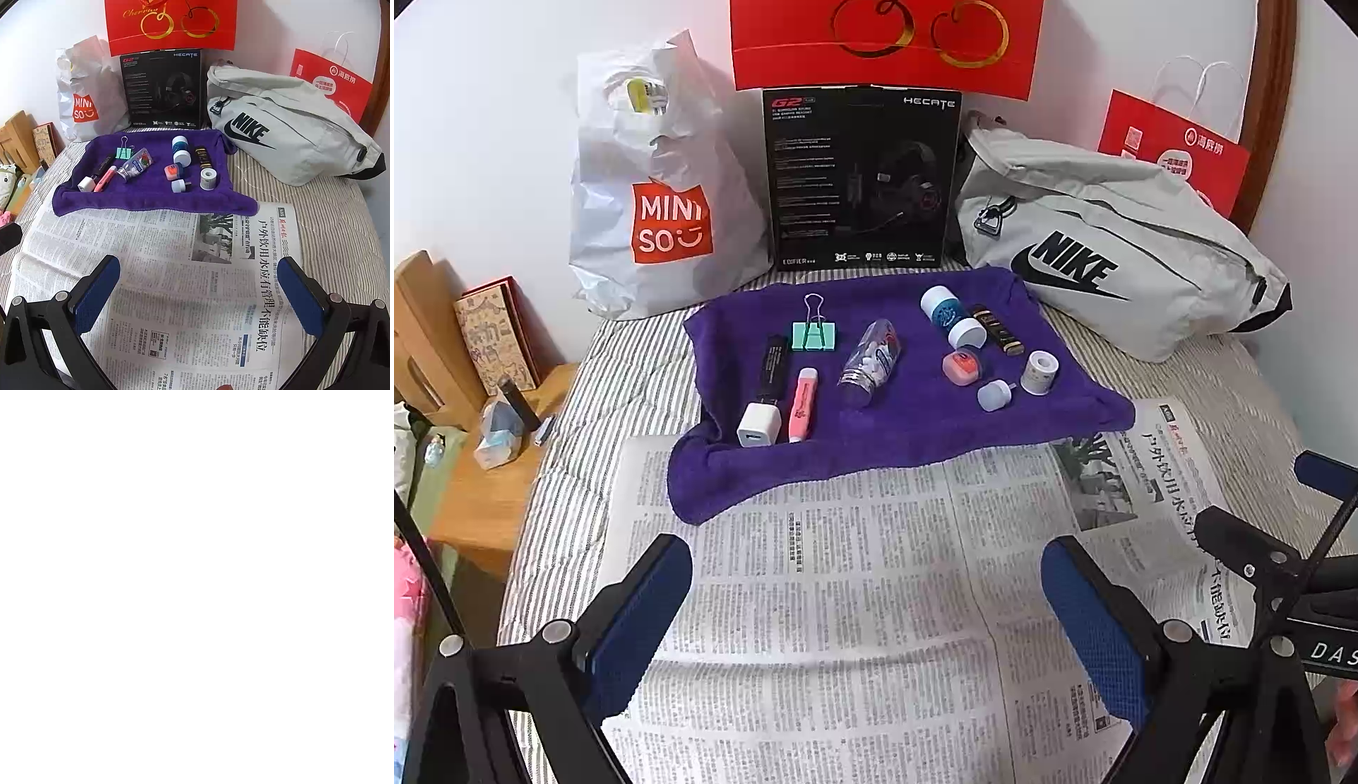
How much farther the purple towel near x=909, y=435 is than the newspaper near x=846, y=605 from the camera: 58mm.
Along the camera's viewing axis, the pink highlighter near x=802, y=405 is 355mm out.
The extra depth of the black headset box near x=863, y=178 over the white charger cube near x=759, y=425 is 122mm.
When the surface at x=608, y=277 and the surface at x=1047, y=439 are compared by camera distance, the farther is the surface at x=608, y=277.
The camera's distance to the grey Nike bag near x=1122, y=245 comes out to 393mm.
